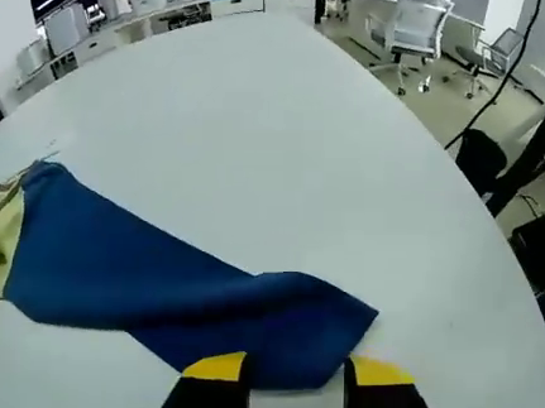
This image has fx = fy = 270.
From where the picture was taken, pixel x=386, y=260 is about 6.0 inches away.
The depth of pixel x=471, y=264 is 5.6 inches.
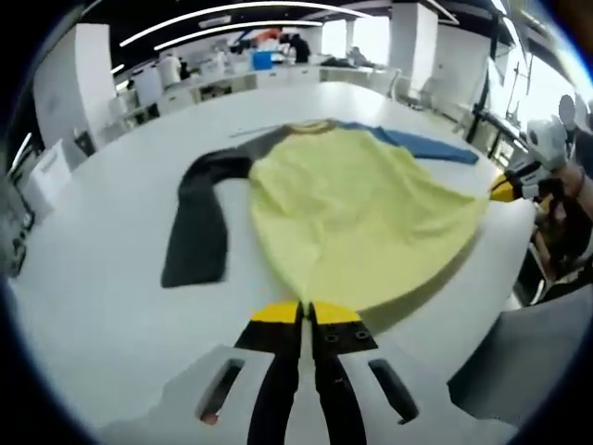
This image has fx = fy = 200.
From where the picture was taken, pixel x=426, y=162 is about 13.9 inches away.
The depth of pixel x=321, y=50 is 164.1 inches.
